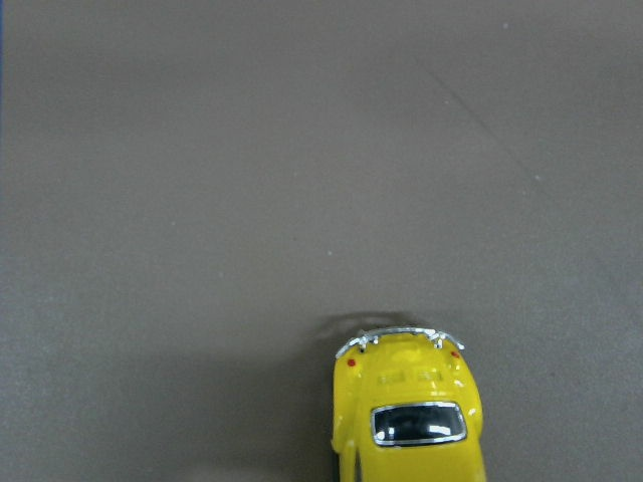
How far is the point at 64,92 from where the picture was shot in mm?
160

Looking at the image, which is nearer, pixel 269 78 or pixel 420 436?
pixel 420 436

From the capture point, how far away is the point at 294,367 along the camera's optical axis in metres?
0.16

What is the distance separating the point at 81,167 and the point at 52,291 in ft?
0.14

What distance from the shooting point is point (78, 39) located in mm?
160

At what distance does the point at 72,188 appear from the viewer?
16.0 cm

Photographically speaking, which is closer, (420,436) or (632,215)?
(420,436)

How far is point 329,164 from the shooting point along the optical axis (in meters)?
0.16

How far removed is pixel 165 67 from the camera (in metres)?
0.16

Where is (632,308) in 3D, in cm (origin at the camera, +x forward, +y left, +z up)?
(16.3, -11.0, -2.5)

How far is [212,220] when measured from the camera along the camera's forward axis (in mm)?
161

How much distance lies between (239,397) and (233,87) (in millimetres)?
107

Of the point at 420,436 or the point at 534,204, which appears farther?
the point at 534,204

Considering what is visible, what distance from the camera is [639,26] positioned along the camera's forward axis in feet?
0.54

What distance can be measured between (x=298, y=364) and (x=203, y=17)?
0.12 metres

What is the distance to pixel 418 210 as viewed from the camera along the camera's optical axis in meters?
0.16

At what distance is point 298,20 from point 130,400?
14.4 centimetres

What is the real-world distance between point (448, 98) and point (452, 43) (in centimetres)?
2.0

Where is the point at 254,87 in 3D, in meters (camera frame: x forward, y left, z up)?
(0.162, 0.023, 0.053)

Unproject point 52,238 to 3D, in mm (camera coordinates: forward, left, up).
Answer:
(159, 93, 0)

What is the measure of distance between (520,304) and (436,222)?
41 mm
